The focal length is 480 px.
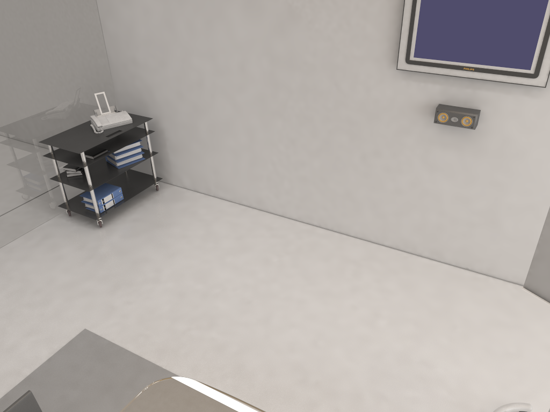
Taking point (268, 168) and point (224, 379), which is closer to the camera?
point (224, 379)

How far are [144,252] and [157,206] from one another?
832 mm

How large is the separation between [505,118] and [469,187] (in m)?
0.62

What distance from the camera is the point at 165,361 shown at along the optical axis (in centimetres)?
336

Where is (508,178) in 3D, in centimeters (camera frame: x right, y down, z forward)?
(177, -21, 361)

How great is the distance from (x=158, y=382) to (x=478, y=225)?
9.29 feet

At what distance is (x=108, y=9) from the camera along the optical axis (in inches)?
189

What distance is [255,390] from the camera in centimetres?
314

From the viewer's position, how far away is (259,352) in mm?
3413

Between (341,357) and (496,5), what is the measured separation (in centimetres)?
257

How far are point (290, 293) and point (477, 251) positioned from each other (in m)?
1.62

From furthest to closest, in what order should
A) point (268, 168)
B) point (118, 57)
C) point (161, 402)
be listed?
1. point (118, 57)
2. point (268, 168)
3. point (161, 402)

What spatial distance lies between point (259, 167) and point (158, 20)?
5.59ft

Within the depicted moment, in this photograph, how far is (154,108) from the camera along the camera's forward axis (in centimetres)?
514

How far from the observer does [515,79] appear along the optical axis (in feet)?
10.6

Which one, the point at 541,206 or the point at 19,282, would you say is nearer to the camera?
the point at 541,206

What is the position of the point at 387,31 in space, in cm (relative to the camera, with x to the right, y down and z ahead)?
(84, -130, 355)

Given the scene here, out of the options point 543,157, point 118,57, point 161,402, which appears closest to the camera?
point 161,402

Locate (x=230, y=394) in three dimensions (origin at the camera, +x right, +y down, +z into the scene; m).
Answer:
(-0.29, 1.23, 3.12)

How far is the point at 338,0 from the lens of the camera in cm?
363

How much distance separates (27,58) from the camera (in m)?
4.33

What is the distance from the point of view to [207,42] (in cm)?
440

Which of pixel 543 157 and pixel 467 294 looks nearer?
pixel 543 157
